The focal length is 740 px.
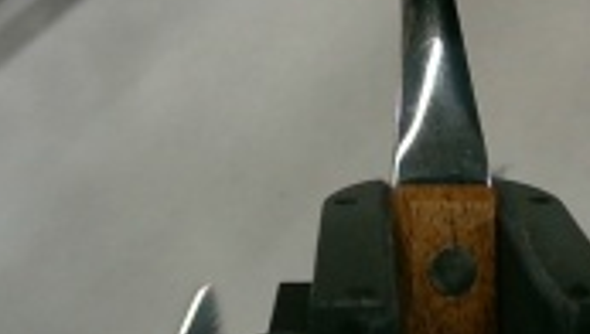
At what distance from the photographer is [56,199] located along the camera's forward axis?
181 millimetres

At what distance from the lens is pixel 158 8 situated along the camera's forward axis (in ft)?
0.658

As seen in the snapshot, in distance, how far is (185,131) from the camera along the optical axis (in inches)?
7.49

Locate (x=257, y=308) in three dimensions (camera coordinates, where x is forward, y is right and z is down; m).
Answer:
(0.177, -0.008, 0.034)

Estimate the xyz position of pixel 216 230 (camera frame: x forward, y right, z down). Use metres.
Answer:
(0.183, -0.018, 0.015)

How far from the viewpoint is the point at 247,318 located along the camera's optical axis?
17.6 centimetres

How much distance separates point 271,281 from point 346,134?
44 mm

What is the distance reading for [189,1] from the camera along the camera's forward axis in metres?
0.203

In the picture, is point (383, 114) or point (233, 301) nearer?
point (233, 301)

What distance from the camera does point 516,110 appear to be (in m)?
0.203

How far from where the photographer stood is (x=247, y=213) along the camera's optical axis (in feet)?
0.606

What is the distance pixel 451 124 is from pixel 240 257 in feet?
0.323

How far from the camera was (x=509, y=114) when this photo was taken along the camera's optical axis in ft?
0.663

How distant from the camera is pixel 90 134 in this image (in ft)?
0.614

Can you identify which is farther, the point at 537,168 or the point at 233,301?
the point at 537,168

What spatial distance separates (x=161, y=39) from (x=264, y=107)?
0.032 m

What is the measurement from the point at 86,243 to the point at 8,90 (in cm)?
4.3

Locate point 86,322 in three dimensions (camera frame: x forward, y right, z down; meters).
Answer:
(0.172, -0.046, 0.035)

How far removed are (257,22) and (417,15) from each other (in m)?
0.109
